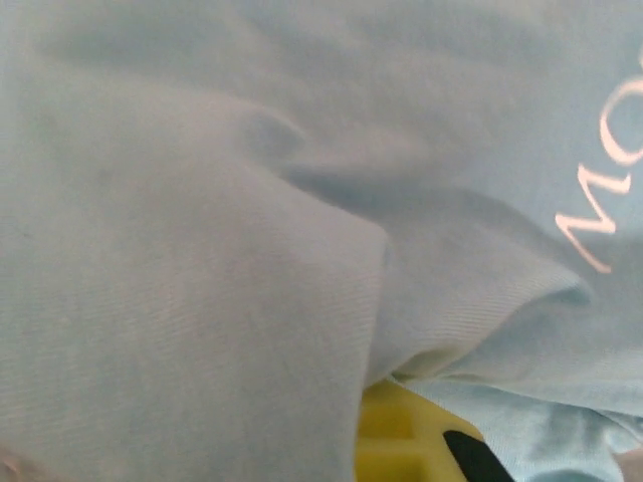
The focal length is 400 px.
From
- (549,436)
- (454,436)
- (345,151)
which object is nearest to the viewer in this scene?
(454,436)

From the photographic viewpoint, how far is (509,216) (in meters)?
0.09

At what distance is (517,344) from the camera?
94 mm

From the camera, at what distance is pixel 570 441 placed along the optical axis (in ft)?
0.34

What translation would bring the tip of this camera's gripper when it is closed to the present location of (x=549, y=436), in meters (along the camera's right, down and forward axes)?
(0.060, 0.016, 0.009)

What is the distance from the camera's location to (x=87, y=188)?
0.07 metres

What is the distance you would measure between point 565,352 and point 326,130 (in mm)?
78

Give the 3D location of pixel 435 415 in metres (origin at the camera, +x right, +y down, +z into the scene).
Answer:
(0.021, 0.030, 0.069)

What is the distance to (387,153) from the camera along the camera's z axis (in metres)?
0.08

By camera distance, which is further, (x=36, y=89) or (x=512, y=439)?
(x=512, y=439)

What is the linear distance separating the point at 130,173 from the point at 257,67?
0.03 meters

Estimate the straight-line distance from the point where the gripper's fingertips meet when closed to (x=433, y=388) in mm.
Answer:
28

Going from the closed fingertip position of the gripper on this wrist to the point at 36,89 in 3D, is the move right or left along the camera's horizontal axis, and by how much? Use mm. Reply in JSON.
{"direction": "left", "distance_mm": 54}

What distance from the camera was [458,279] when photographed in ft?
0.28

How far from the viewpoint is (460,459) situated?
5.6 centimetres

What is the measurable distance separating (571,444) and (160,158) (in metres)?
0.12

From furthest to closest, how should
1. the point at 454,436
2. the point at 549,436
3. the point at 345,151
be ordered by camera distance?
the point at 549,436, the point at 345,151, the point at 454,436

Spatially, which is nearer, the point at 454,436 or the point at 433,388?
the point at 454,436

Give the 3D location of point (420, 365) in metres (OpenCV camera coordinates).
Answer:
(0.023, 0.028, 0.088)

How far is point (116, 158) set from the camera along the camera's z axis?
0.07 metres

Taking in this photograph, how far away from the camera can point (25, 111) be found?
2.87 inches

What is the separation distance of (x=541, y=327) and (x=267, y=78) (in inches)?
3.35

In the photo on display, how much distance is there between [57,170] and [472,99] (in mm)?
84

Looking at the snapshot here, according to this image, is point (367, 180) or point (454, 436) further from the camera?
point (367, 180)

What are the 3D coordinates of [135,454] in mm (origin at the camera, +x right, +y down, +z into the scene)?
(-27, 31, 58)
